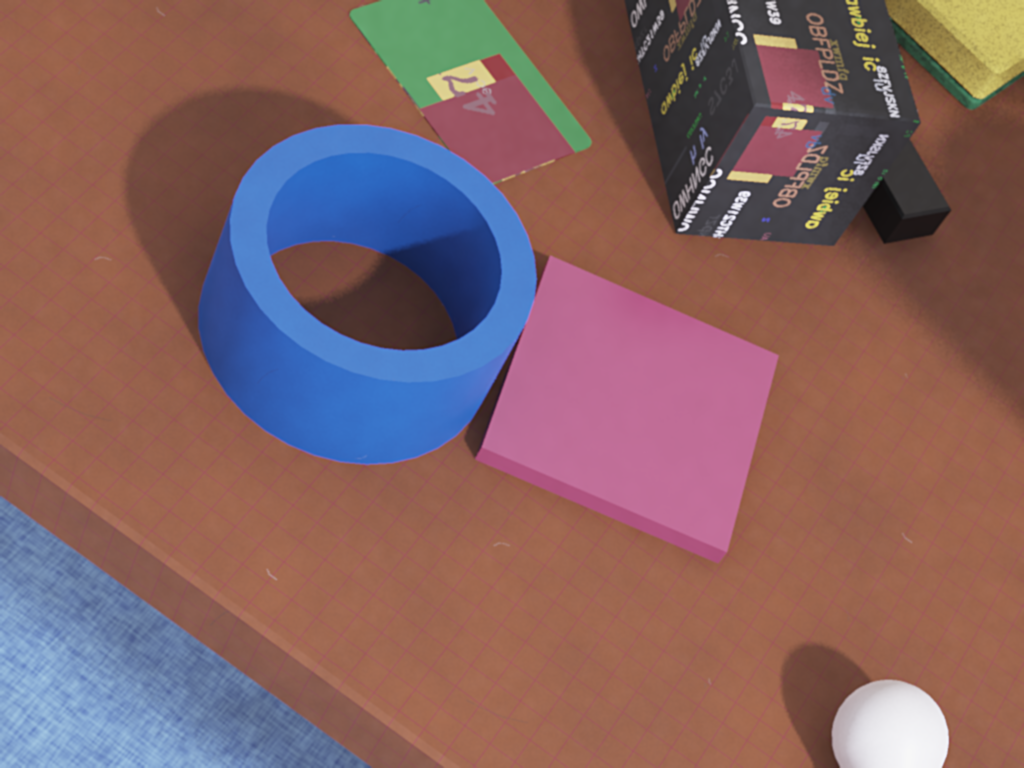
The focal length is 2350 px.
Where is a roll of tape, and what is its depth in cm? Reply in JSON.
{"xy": [396, 220], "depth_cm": 77.9}
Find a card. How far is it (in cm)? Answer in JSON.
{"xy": [472, 84], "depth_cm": 84.8}
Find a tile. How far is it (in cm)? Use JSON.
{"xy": [630, 410], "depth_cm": 78.0}
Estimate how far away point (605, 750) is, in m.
0.71
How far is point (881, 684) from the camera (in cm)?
72.4
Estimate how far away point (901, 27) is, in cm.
92.9
